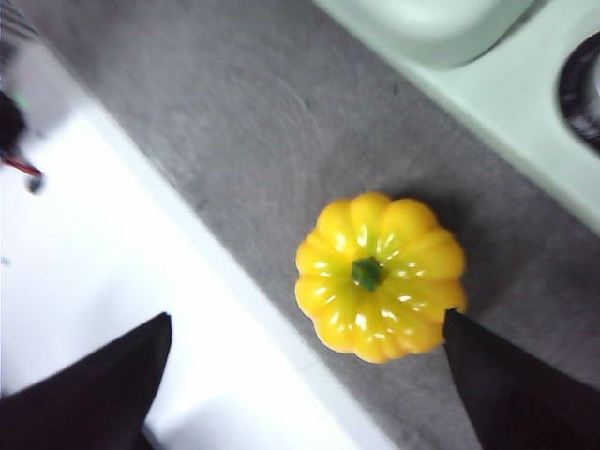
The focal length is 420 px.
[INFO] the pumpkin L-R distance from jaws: 1.2 inches to the right
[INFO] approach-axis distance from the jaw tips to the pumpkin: 2.4 inches
